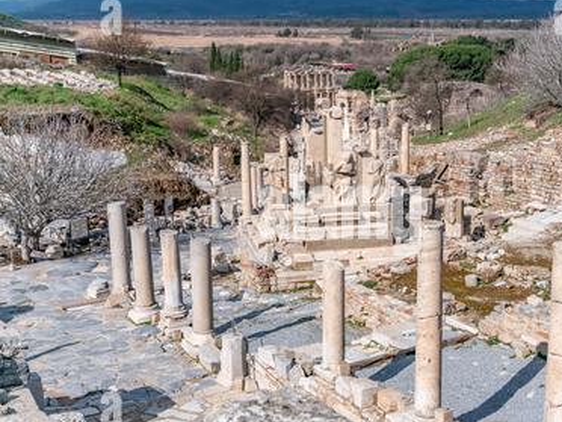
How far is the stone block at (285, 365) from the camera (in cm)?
1032.0
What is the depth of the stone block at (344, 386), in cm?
936.7
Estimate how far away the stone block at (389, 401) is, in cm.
885.5
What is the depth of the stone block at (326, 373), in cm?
989.8
